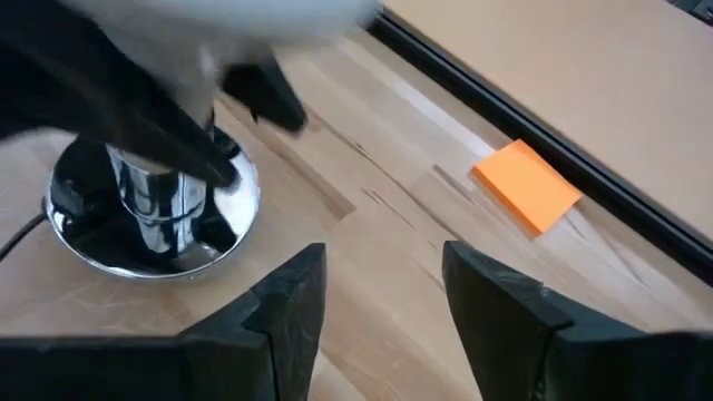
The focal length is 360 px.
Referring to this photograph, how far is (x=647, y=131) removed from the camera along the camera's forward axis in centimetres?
44.6

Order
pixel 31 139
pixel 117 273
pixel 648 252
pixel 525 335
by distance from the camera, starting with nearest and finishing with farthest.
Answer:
pixel 525 335 < pixel 117 273 < pixel 31 139 < pixel 648 252

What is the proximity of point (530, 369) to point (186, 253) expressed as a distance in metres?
0.17

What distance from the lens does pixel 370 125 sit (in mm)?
318

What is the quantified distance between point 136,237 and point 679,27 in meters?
0.99

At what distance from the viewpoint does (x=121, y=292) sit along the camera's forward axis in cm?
19.3

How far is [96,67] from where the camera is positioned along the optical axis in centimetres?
9.5

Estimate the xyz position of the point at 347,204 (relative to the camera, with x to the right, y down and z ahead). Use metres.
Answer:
(-0.007, 0.003, 0.264)

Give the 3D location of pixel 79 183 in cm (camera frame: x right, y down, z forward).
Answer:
(-14.3, -0.9, 18.7)

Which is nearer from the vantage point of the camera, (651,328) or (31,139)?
(31,139)

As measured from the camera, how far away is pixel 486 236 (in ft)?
0.92

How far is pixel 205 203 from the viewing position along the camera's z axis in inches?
7.92

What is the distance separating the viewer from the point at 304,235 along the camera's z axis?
0.24m

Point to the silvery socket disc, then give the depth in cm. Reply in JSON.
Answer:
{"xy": [150, 212], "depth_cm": 18.1}

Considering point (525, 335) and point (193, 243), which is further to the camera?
point (193, 243)

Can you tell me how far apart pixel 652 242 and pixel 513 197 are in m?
0.14

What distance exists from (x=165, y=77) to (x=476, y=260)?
4.00 inches

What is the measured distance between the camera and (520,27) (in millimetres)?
526
